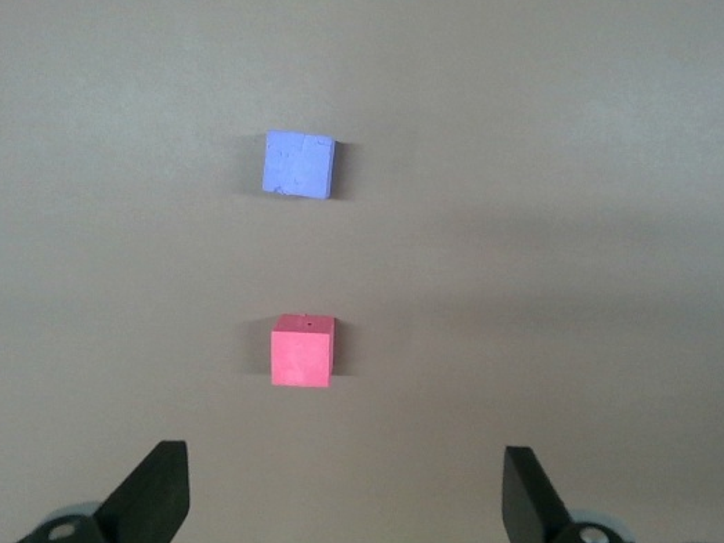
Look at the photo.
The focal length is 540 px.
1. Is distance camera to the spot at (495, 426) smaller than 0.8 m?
yes
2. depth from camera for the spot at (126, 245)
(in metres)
0.590 m
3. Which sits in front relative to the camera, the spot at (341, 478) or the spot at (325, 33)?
the spot at (325, 33)
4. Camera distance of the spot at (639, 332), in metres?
0.602 m
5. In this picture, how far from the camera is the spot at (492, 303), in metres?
0.598 m
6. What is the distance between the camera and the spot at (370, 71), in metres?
0.549 m
